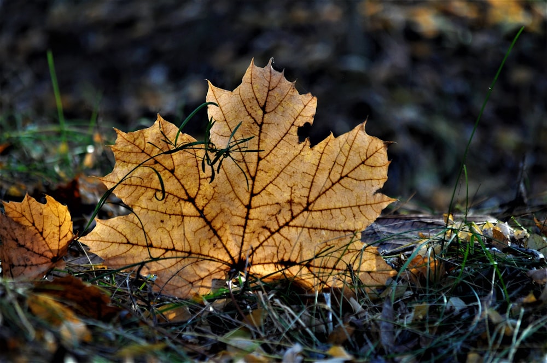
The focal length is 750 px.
Input: Report the longest visible dimension of the brown leaf fragment at (240, 212). I need it in inches.
Output: 5.1
Input: In this picture, how far from the camera is the brown leaf fragment at (240, 212) in inches?
Output: 12.2
